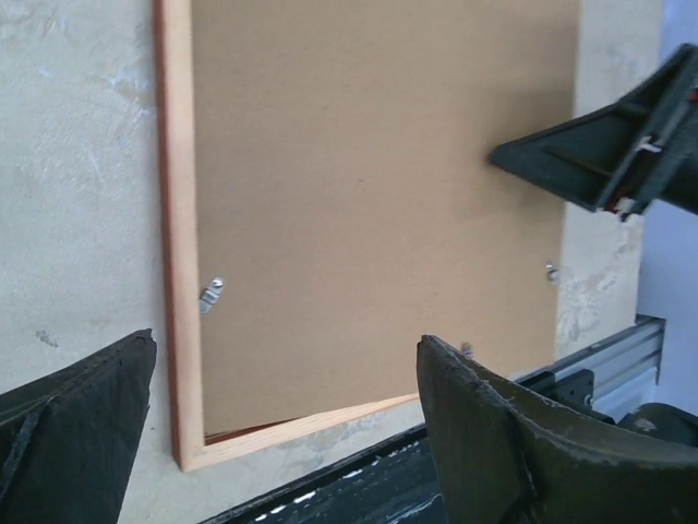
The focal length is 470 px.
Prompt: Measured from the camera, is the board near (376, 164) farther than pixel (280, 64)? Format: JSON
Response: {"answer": true}

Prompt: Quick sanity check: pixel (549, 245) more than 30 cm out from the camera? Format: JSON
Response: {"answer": true}

